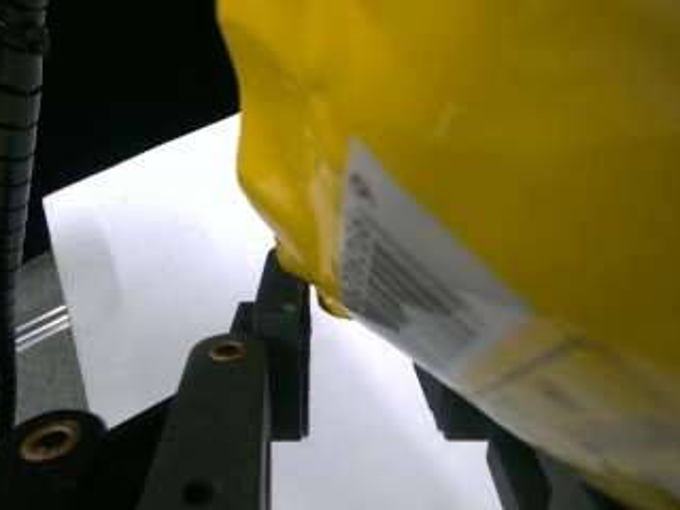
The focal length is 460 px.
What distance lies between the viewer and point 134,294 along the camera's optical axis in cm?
28.9

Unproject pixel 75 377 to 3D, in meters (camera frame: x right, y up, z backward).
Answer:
(-0.602, -0.278, -1.023)

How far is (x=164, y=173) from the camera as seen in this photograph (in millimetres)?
372

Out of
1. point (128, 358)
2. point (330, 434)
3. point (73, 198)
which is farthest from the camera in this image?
point (73, 198)

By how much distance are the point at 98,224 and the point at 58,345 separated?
93.1 cm

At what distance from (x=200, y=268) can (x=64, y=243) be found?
0.392 ft

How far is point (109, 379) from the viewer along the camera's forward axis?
0.249m

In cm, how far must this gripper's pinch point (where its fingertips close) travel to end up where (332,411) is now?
12.8

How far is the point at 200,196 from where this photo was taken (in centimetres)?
34.5

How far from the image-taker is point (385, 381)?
0.227 metres

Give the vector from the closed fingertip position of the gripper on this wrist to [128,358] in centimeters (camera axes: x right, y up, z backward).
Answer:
(-12.4, -5.2, -14.4)

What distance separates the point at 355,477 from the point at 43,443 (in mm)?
162

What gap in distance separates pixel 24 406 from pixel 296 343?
1.174 m

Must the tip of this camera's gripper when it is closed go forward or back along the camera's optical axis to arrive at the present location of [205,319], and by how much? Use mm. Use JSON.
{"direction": "forward", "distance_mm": 154}

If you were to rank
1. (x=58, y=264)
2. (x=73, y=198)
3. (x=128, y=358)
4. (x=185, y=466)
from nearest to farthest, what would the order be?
(x=185, y=466), (x=128, y=358), (x=58, y=264), (x=73, y=198)

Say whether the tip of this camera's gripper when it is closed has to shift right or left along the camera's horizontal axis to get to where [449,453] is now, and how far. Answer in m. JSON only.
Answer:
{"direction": "right", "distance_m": 0.043}

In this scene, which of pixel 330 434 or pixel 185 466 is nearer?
pixel 185 466

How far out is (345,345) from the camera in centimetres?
24.4

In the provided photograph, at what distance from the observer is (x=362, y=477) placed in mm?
199

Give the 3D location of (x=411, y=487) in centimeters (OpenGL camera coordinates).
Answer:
(3.0, -9.7, -19.3)

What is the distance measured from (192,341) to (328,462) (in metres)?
0.104

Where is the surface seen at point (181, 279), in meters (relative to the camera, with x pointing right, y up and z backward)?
(-0.101, -0.016, -0.291)

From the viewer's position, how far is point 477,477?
0.192 metres

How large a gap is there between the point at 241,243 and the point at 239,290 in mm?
39

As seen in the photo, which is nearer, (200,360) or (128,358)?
(200,360)

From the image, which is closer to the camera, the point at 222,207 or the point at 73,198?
the point at 222,207

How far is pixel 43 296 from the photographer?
1.168 metres
